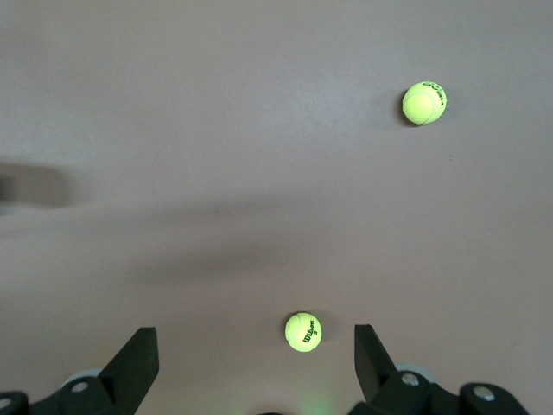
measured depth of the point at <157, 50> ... 566 millimeters
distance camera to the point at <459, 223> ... 614 millimeters
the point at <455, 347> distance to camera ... 660 millimeters
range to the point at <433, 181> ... 601 millimeters
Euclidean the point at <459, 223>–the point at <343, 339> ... 313 millimeters
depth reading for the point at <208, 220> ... 620 millimeters
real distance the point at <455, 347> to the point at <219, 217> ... 531 millimeters
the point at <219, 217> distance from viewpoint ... 619 millimeters
